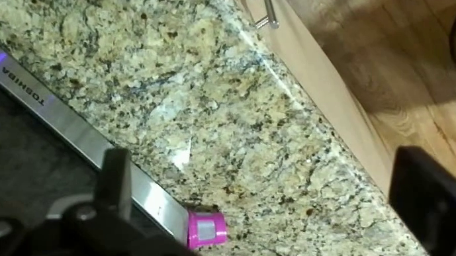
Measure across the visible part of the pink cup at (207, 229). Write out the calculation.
True size ≈ 3.9 cm
Edges: (207, 213), (207, 246)
Size in pixels = 246 − 213 = 33 px
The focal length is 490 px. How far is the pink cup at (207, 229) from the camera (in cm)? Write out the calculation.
Depth = focal length × true size / size in pixels = 490 × 3.9 / 33 = 57.9 cm
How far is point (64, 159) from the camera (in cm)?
45.5
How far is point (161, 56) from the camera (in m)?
0.482
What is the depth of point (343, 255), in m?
0.612
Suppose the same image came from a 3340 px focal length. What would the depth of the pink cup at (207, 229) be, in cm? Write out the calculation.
Depth = focal length × true size / size in pixels = 3340 × 3.9 / 33 = 394.7 cm
